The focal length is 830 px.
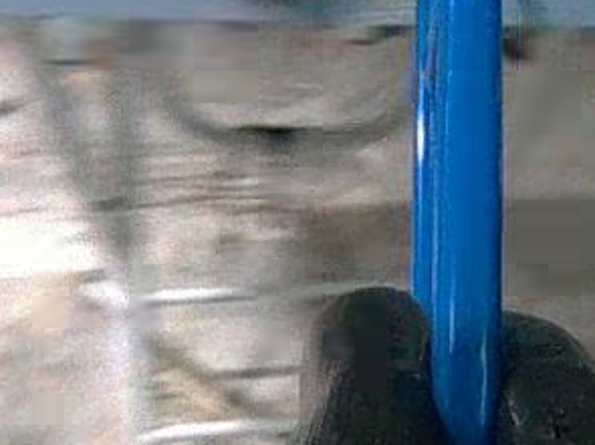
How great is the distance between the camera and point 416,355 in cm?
7.5

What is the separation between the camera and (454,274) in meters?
0.076

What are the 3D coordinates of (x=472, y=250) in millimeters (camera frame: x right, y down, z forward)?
(17, 3, 77)

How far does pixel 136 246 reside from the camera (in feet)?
2.579

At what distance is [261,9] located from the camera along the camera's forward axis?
274mm

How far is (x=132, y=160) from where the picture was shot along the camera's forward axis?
2.543 ft

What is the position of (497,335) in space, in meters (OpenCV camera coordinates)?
(0.019, 0.011, 0.074)

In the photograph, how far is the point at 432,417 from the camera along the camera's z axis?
69 millimetres

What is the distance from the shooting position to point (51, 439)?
0.976 meters

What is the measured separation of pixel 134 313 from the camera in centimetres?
79.3

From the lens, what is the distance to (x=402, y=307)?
81mm

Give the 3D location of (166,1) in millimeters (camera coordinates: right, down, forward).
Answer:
(-41, -70, 273)
